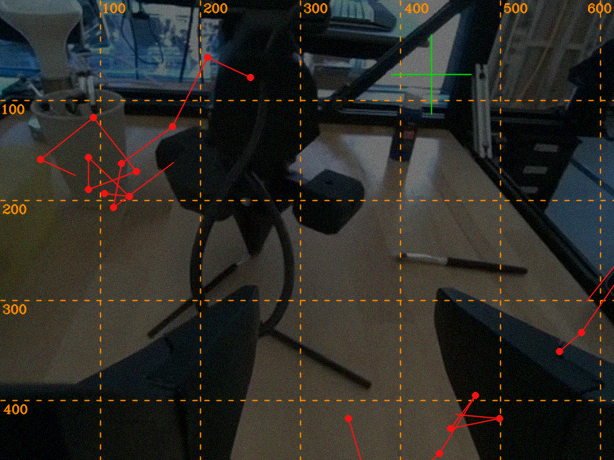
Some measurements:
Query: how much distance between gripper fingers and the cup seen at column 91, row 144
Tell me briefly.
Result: Close to 38.2 cm.
